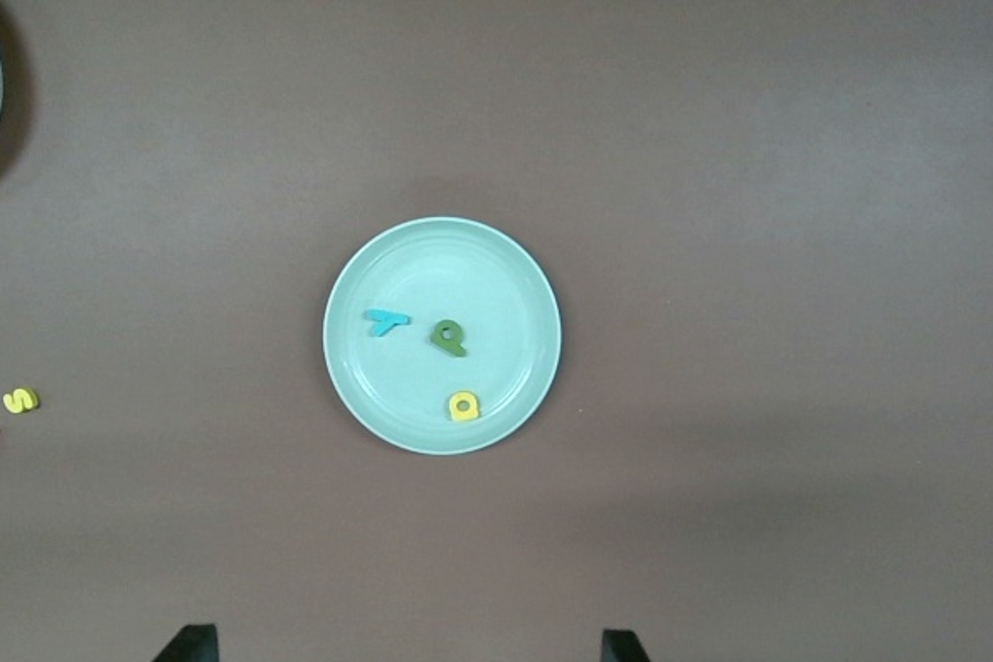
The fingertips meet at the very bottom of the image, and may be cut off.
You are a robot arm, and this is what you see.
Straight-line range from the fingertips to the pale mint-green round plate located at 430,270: 43 cm.
